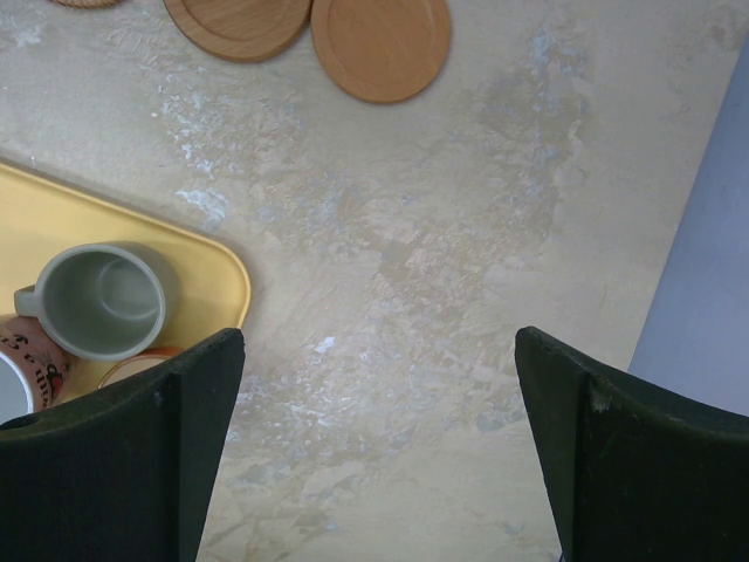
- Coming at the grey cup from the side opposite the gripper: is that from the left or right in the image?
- left
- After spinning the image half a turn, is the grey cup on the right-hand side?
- yes
